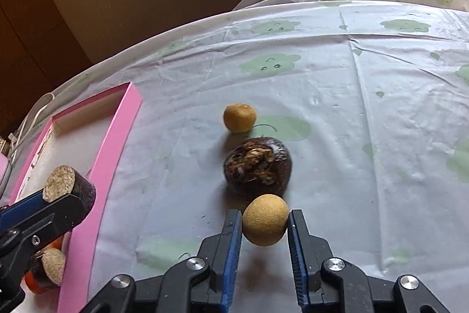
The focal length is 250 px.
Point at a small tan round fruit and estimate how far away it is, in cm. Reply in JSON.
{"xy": [265, 218], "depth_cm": 11.8}
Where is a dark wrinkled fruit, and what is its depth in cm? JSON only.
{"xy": [258, 166], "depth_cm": 15.4}
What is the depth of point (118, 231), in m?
0.172
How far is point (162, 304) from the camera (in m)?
0.057
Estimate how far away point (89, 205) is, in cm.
11.8
